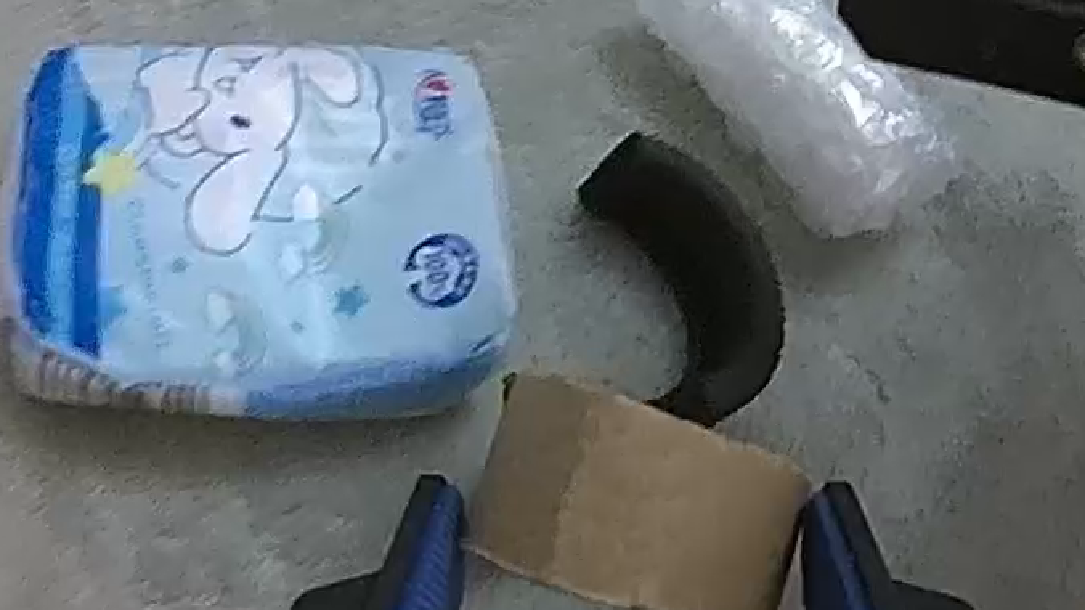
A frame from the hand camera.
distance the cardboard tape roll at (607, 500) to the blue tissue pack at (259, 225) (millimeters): 67
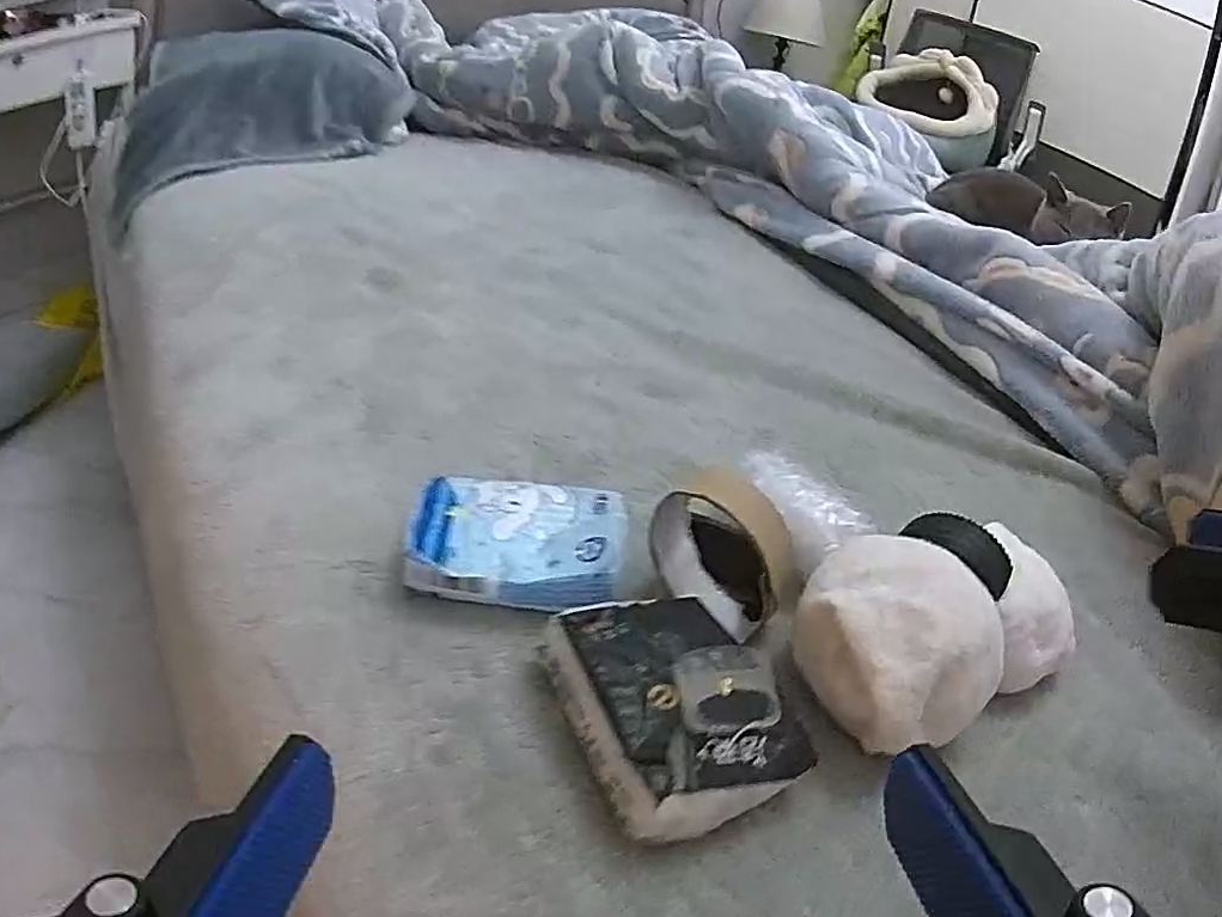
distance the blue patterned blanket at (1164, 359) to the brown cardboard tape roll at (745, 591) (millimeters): 298
